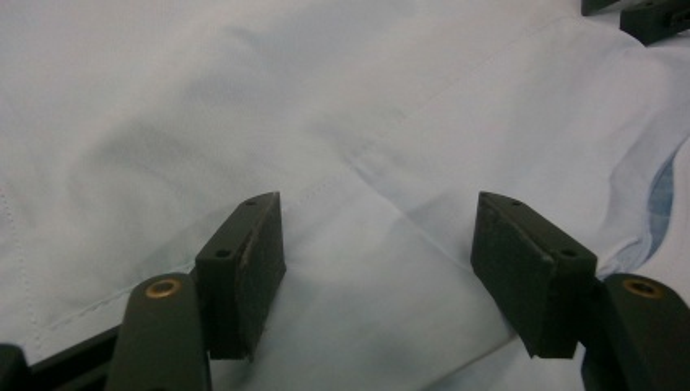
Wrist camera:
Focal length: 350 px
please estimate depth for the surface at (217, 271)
Around 6.7 centimeters
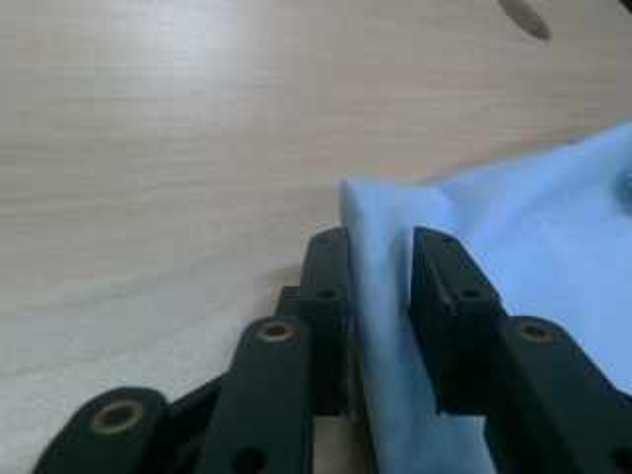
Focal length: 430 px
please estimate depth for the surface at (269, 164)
Around 13.4 centimeters
